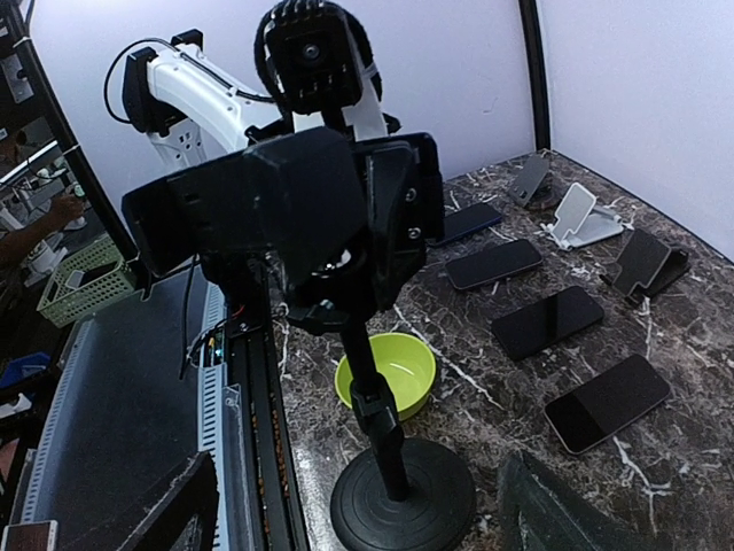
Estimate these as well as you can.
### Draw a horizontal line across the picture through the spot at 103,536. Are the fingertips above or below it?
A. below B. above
B

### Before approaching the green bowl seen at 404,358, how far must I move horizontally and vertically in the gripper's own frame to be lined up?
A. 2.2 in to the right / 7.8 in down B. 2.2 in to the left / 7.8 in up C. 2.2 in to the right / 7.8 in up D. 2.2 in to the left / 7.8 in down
A

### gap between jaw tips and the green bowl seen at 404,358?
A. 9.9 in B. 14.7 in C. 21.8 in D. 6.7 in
B

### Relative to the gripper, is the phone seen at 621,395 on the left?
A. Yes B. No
B

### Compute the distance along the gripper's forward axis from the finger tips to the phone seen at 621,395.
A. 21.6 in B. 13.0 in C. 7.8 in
C

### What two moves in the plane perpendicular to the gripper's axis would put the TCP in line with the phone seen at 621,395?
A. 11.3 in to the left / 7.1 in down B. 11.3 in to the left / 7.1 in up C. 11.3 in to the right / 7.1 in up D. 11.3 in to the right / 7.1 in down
D

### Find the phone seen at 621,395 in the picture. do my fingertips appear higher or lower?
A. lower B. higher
A

